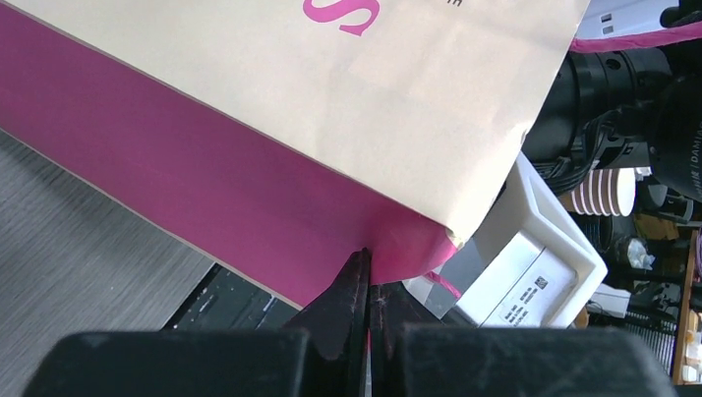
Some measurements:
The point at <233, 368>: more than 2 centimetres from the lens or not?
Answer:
yes
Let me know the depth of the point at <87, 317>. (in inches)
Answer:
around 11.2 inches
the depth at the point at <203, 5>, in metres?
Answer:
around 0.123 metres
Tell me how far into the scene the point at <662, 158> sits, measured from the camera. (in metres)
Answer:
around 0.149 metres
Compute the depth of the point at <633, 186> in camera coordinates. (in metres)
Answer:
around 0.652 metres
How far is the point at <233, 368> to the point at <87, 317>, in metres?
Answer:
around 0.308 metres
